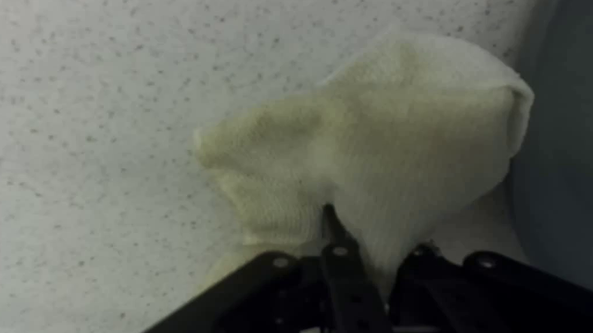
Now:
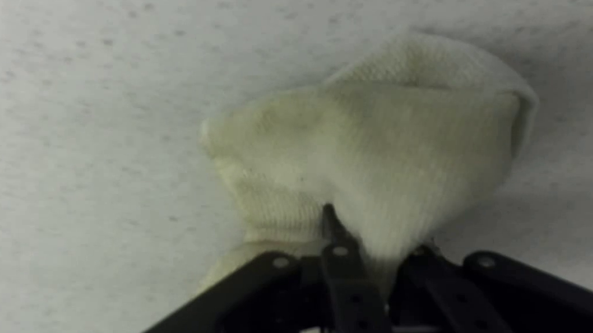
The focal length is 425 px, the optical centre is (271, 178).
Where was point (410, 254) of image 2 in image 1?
on the gripper
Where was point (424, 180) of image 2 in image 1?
moved
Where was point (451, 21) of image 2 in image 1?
[55, 16]
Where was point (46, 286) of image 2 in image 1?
out of view
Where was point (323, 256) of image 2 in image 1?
on the gripper
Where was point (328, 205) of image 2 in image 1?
moved
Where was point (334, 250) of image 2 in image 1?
on the gripper
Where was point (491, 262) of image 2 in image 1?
on the gripper
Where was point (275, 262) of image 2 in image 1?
on the gripper
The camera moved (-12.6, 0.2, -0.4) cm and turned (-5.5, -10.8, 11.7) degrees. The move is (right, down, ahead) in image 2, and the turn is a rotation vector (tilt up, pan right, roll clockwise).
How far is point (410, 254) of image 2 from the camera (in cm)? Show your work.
In image 1: it moves with the camera, so can't triangulate
Estimated depth ≈ 12.7 cm
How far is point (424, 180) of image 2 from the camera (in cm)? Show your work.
In image 1: it moved, so can't triangulate
Estimated depth ≈ 13.3 cm
